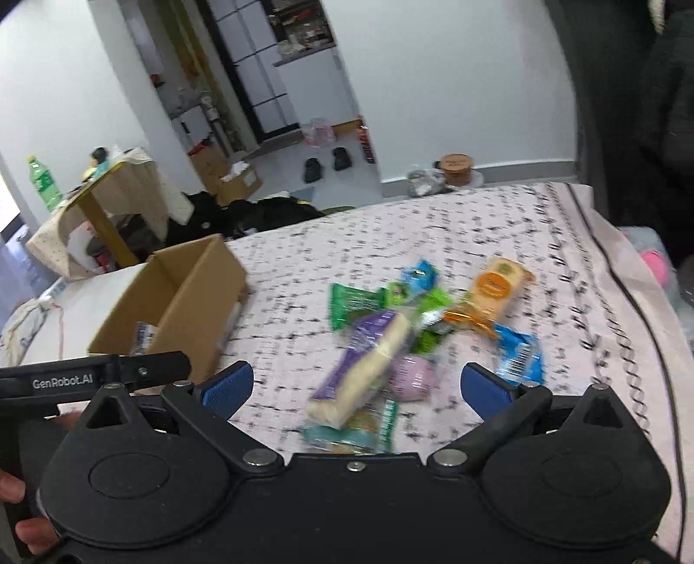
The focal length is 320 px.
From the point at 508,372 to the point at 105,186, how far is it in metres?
1.621

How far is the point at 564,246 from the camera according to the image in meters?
0.289

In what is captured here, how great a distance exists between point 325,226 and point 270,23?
295.3cm

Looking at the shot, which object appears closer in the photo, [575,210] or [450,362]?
[450,362]

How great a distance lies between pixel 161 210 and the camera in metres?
1.218

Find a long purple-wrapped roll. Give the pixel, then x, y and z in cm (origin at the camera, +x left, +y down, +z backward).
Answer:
(369, 365), at (-1.0, 6.3, -25.3)

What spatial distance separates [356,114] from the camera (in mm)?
2339

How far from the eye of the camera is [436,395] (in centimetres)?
25.2

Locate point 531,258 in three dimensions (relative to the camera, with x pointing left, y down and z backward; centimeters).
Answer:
(-18.5, -2.9, -30.8)

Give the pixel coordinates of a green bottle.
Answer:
(41,182)

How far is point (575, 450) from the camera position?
0.163 ft

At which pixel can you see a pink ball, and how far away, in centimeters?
(412, 378), 25.7 centimeters

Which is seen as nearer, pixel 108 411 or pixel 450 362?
pixel 108 411

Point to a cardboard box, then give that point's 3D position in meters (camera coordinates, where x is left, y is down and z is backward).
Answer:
[195, 304], at (0.186, 0.021, -0.343)

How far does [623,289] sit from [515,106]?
1193 mm

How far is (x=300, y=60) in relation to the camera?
2.047 meters

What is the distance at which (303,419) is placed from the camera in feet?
0.925

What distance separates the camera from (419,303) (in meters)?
0.287

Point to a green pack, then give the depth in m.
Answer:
(354, 304), 0.315 m

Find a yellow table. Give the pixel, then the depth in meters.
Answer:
(104, 217), 0.926 meters

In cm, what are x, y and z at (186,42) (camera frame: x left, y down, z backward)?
(169.0, -242.0, -219.4)

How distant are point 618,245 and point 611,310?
6.8 centimetres

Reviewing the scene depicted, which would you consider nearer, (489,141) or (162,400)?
(162,400)
